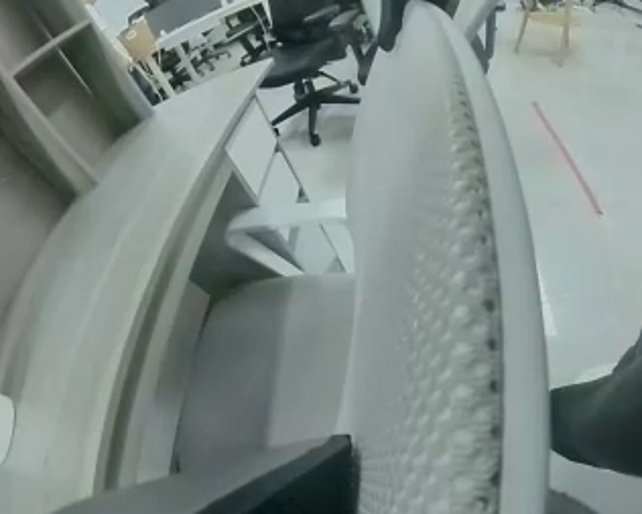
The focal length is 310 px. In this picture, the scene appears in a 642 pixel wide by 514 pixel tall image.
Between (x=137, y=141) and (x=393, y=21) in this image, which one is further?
(x=137, y=141)

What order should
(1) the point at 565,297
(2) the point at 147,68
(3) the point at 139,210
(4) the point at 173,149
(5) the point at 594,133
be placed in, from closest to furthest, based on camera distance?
(3) the point at 139,210, (4) the point at 173,149, (1) the point at 565,297, (5) the point at 594,133, (2) the point at 147,68

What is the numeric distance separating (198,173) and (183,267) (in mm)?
129

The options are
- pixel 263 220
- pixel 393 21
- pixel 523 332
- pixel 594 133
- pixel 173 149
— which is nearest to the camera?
pixel 523 332

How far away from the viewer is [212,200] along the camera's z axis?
50.8 cm

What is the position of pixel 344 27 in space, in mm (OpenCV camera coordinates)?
(56, -918, 1095)

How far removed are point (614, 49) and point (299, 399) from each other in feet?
10.998

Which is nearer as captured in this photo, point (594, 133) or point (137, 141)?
point (137, 141)

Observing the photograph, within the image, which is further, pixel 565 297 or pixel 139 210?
pixel 565 297

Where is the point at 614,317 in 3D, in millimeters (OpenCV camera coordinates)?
(927, 177, 687)

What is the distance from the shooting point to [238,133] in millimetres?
601

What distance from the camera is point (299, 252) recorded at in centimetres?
83.7

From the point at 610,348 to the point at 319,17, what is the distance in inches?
70.34

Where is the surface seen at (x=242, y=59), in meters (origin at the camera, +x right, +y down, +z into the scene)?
(-1.034, -2.433, 3.568)

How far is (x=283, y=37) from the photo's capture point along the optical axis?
1695mm

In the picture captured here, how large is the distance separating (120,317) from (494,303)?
1.167ft

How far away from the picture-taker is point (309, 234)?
92.9cm

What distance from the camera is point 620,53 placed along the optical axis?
1.547m

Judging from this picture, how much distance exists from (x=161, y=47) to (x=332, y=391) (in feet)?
10.674

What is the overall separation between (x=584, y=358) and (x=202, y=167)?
106.0 centimetres

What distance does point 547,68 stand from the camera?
1.616 m

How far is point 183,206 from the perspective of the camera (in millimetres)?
387

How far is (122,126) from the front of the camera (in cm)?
76.3
